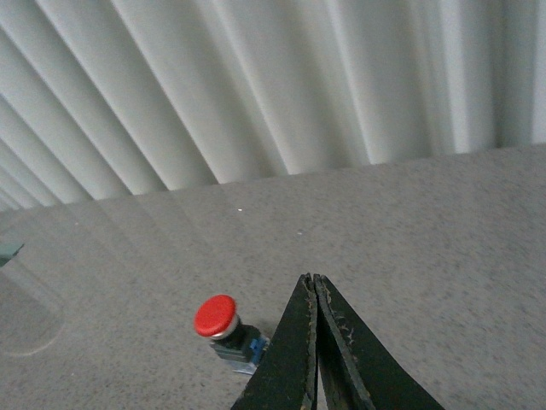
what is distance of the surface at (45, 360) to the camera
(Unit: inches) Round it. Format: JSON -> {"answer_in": 17}
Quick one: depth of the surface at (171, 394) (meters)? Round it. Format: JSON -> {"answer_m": 0.33}
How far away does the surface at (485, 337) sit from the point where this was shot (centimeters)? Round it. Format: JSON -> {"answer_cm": 25}
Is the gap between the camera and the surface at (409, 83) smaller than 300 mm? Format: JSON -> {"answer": false}
